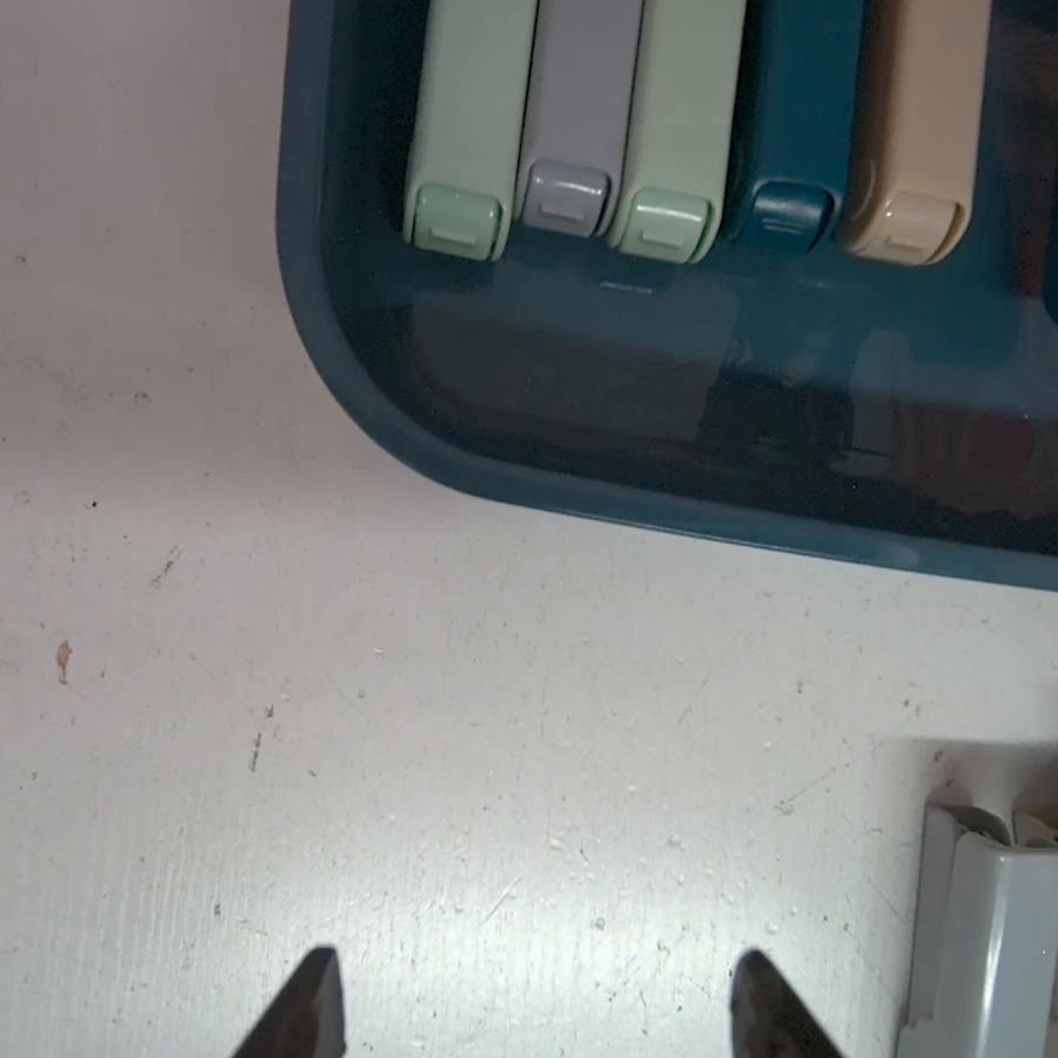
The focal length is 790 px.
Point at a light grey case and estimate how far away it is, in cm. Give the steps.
Location: (560, 191)
Endpoints: (536, 38), (636, 51)
Size in the image = sqrt((636 - 536)^2 + (51 - 38)^2) = 101 px
True size ≈ 2.6 cm
Distance from the camera = focal length * true size / size in the image = 790 * 2.6 / 101 = 20.3 cm
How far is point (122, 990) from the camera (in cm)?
21.6
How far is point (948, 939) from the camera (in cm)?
23.5
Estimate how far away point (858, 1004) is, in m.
0.252
